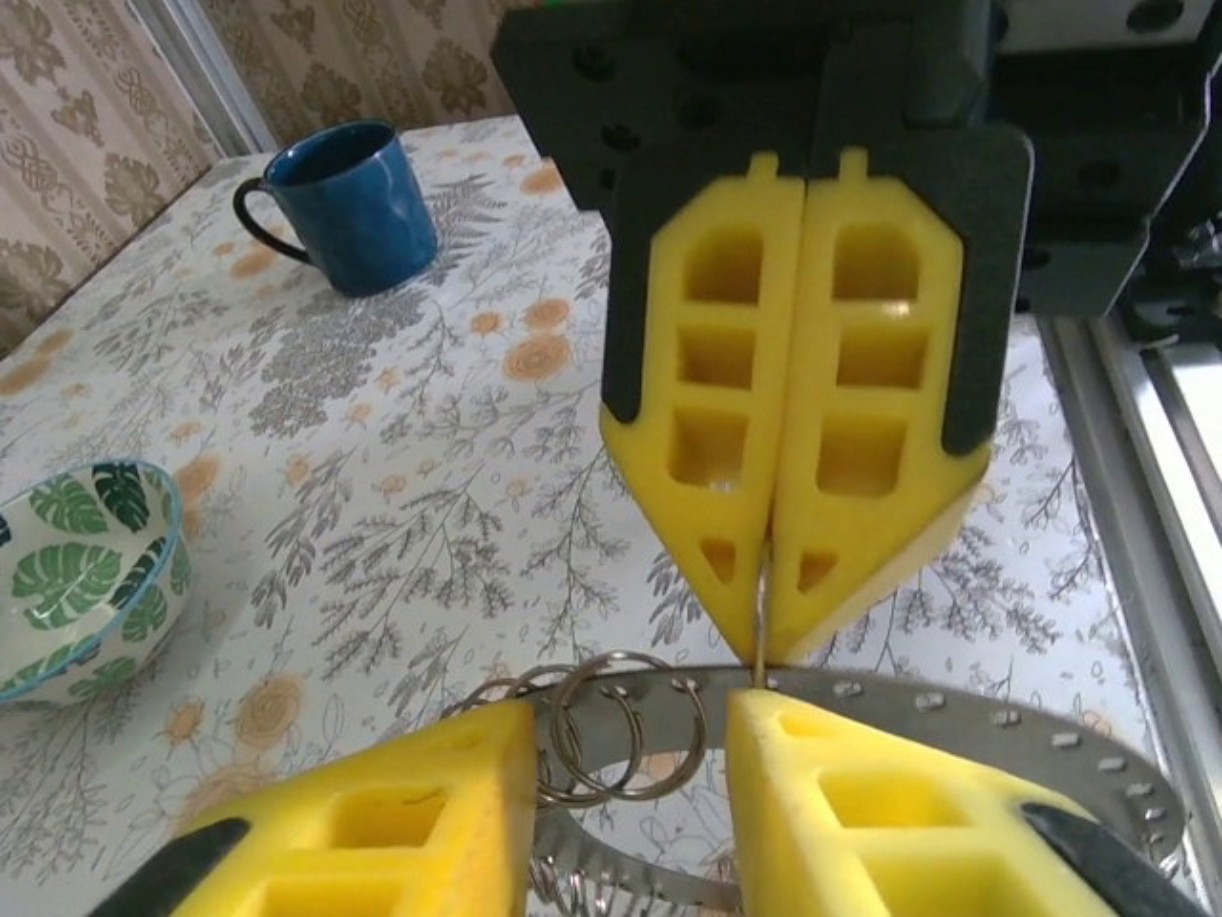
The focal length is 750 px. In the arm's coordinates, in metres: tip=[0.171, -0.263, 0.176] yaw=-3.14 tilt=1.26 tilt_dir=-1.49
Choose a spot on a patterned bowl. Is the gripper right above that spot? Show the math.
Patterned bowl: at (96, 562)
Where the gripper would land: below the image
Error right in the image ≈ -0.293 m
Error up in the image ≈ 0.176 m
Image right, in the arm's axes = (cos(yaw), sin(yaw)) = (cos(-3.14), sin(-3.14)) = (-1.000, -0.002)
Image up, in the arm's axes = (-sin(yaw), cos(yaw)) = (0.002, -1.000)
Move = error right · image right + error up · image up = -0.293 · (-1.000, -0.002) + 0.176 · (0.002, -1.000) = (0.293, -0.175) m
Target = tip + move = (0.171, -0.263) + (0.293, -0.175) = (0.464, -0.438) m
Length of the move = √(0.293² + (-0.175)²) = 0.341 m
Lined up (within 0.02 m)? 0.341 ≥ 0.02, so no
